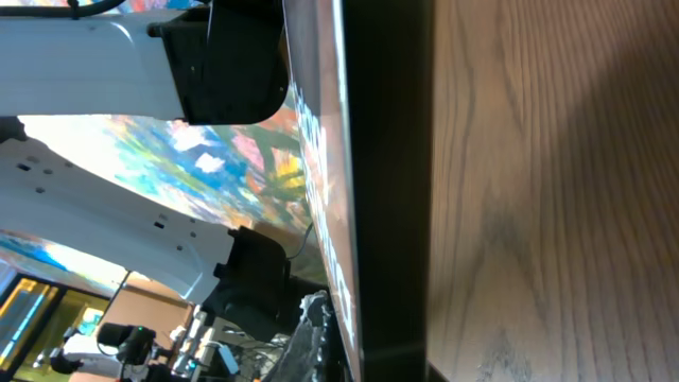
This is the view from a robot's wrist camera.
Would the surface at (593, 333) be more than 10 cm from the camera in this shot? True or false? true
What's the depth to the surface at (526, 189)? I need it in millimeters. 247 mm
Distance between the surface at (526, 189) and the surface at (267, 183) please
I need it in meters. 1.173 m
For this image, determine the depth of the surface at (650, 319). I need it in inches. 6.0 in
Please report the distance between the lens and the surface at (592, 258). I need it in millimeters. 186 mm
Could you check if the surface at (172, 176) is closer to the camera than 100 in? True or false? true
